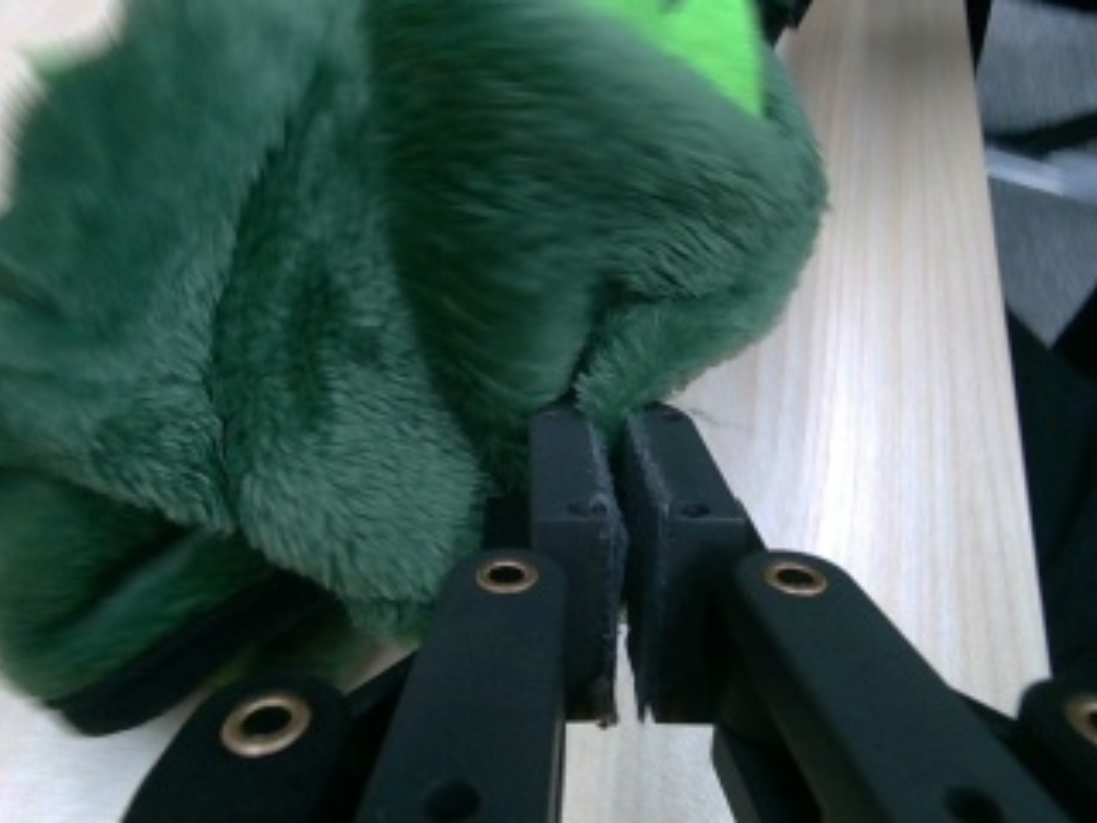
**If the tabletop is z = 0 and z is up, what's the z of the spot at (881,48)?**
0.0 cm

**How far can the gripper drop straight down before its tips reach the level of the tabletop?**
4.5 cm

